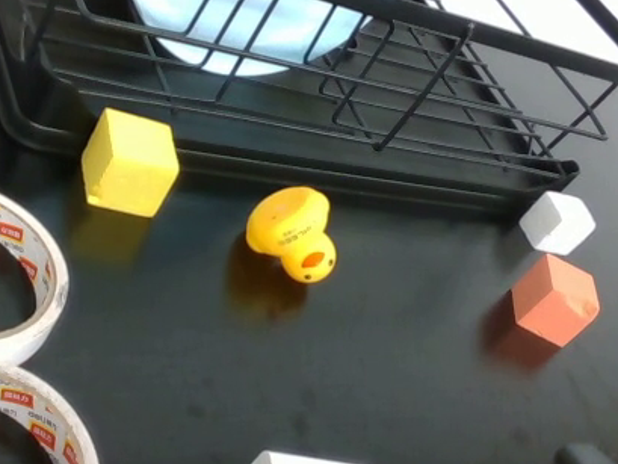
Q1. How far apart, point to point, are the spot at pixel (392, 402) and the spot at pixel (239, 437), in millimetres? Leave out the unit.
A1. 100

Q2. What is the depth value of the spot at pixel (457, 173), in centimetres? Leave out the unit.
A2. 65

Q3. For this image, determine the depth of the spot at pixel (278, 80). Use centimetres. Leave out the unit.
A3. 61

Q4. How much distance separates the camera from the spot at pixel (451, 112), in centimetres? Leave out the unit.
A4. 72

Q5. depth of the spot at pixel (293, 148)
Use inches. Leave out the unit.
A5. 22

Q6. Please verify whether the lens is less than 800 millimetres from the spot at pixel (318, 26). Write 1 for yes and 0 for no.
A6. 1

